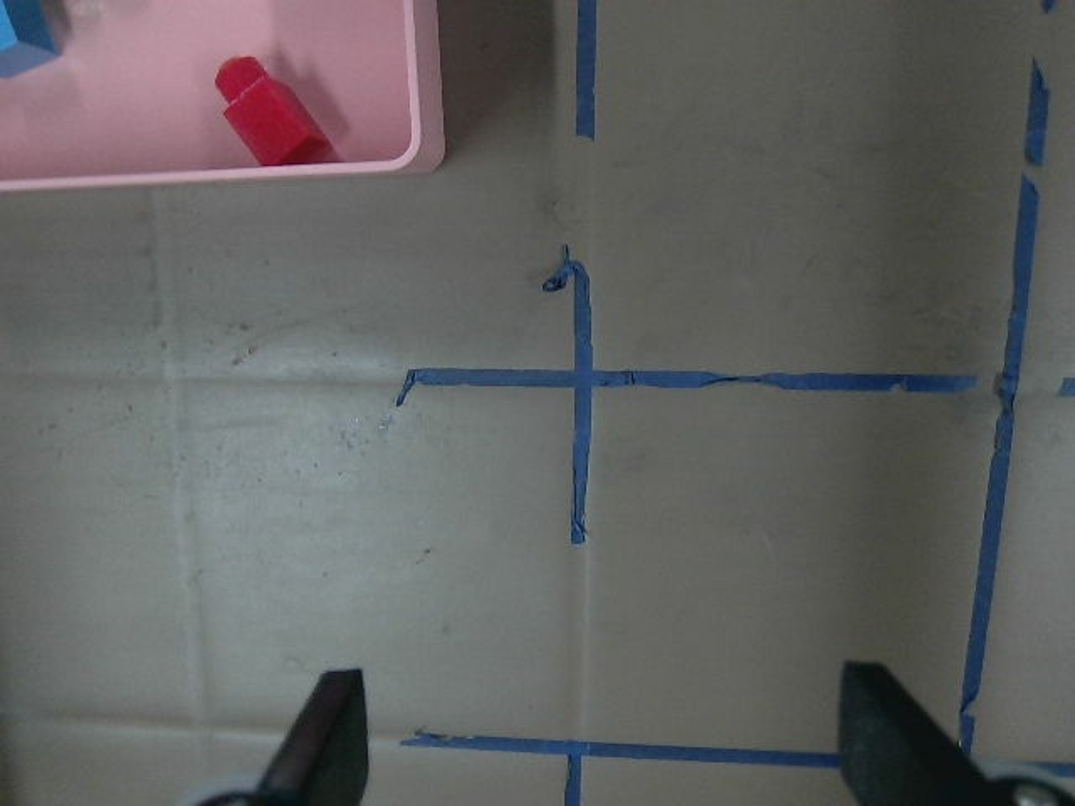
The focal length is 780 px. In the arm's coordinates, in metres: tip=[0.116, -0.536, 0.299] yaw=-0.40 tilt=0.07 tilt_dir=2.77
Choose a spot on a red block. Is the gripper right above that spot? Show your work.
Red block: at (266, 116)
Spot straight below the gripper: (600, 442)
Gap right in the image ~ -0.171 m
Gap up in the image ~ 0.182 m
Image right, in the arm's axes = (cos(yaw), sin(yaw)) = (cos(-0.40), sin(-0.40)) = (0.921, -0.389)
Image up, in the arm's axes = (-sin(yaw), cos(yaw)) = (0.389, 0.921)
Move = gap right * image right + gap up * image up = -0.171 * (0.921, -0.389) + 0.182 * (0.389, 0.921) = (-0.087, 0.234) m
Goal = tip + move = (0.116, -0.536) + (-0.087, 0.234) = (0.029, -0.302) m
Distance to move = sqrt((-0.087)**2 + 0.234**2) = 0.250 m
Lined up (within 0.02 m)? 0.250 >= 0.02, so no
